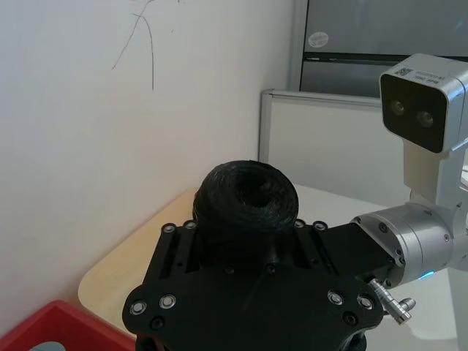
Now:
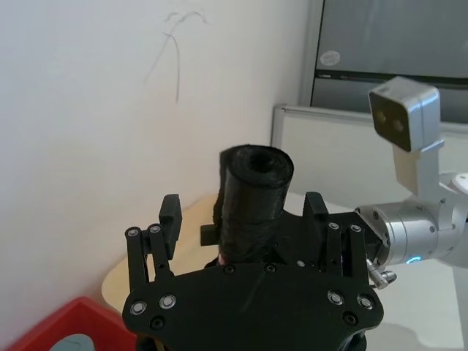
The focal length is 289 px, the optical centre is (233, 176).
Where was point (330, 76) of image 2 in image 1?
[319, 59]
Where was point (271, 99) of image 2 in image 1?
[258, 84]
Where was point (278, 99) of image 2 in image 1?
[265, 84]
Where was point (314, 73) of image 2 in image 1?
[302, 55]
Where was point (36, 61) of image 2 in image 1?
out of view
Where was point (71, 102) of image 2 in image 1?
[27, 90]
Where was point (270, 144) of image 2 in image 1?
[259, 131]
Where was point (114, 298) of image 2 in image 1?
[93, 299]
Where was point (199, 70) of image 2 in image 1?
[176, 54]
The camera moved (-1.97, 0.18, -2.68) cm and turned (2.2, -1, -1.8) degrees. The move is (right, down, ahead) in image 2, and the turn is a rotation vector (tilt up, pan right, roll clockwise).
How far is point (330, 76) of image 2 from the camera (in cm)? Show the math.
In image 1: (319, 59)
Lens distortion: small
Corrected for the turn = (319, 59) rotated by (-2.2, 1, 1.8) degrees = (327, 74)
Parallax in x = 327 − 330 = -3 px, too small to triangulate
Depth ≈ 94.9 cm
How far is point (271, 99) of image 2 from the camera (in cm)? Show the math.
In image 1: (258, 84)
Lens distortion: small
Corrected for the turn = (258, 84) rotated by (-2.2, 1, 1.8) degrees = (265, 97)
Parallax in x = 265 − 271 = -6 px, too small to triangulate
Depth ≈ 83.2 cm
